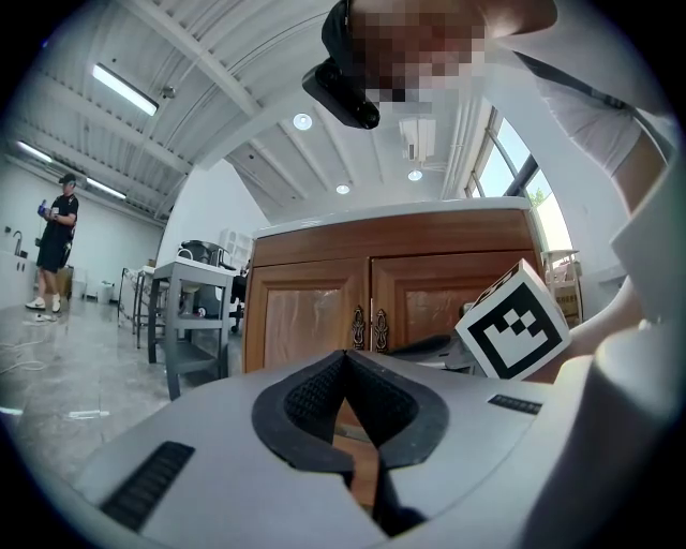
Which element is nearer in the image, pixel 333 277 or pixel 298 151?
pixel 333 277

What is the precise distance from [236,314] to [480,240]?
6.529ft

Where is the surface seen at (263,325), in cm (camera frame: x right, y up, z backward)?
(-17.5, -11.7, -32.2)

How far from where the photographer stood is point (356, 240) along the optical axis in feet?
0.923

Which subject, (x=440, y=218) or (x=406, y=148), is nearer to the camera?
(x=440, y=218)

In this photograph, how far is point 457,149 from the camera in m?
3.688

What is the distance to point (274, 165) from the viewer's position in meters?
6.254

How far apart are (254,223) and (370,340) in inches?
198.59

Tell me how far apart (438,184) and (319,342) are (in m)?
8.595

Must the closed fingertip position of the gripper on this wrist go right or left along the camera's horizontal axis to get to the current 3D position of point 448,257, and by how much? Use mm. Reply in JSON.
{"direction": "right", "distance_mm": 154}

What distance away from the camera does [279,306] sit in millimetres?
318

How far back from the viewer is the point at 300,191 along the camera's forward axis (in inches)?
320.94

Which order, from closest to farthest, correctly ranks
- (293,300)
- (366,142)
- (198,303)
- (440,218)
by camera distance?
1. (440,218)
2. (293,300)
3. (198,303)
4. (366,142)

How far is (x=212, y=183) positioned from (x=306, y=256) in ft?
14.485

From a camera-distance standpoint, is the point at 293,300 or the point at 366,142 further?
the point at 366,142

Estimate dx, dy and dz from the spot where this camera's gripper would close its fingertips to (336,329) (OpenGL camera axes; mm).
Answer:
(-20, -44, -152)

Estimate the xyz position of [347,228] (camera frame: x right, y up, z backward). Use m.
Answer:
(0.009, 0.081, -0.293)

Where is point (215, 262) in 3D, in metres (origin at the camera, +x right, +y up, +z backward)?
(-1.913, 0.151, -2.048)

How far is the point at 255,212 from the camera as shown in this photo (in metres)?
4.327

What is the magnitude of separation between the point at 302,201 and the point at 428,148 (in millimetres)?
6868

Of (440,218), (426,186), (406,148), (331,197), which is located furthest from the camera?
(331,197)

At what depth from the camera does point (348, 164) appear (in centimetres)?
632.0

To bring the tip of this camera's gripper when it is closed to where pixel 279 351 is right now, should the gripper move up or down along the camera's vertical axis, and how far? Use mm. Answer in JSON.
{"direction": "down", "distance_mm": 108}

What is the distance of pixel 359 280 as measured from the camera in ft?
0.865

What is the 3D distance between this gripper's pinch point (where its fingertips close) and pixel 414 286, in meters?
0.160

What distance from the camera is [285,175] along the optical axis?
271.98 inches

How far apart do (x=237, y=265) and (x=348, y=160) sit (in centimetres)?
605.4
